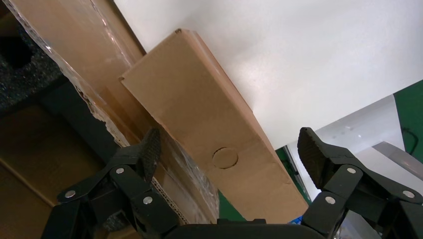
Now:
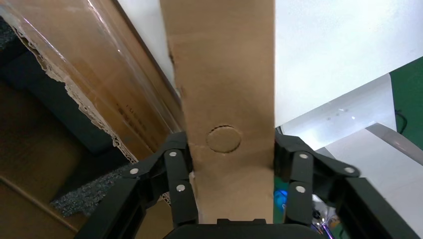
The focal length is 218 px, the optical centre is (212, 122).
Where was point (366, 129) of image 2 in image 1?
[373, 147]
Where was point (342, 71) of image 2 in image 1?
[335, 100]
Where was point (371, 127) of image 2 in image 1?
[378, 146]
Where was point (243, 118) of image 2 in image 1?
[238, 153]
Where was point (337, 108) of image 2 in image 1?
[344, 126]
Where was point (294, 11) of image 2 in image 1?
[288, 52]
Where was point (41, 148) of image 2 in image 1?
[68, 165]
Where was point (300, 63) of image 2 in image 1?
[296, 94]
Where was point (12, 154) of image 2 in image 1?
[45, 170]
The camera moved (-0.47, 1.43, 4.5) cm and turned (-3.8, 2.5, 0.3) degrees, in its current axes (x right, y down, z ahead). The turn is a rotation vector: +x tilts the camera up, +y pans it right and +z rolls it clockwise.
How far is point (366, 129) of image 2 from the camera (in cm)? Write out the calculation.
Match in image 1: (373, 147)
Lens distortion: small
With the camera's turn undone = (373, 147) rotated by (3.8, -2.5, -0.3) degrees = (358, 131)
Parallax in x = 358 - 366 = -8 px, too small to triangulate
Depth ~ 97.7 cm
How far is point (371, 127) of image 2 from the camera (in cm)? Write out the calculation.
Match in image 1: (378, 146)
Lens distortion: small
With the camera's turn undone = (378, 146) rotated by (3.8, -2.5, -0.3) degrees = (363, 130)
Parallax in x = 363 - 371 = -8 px, too small to triangulate
Depth ~ 96.7 cm
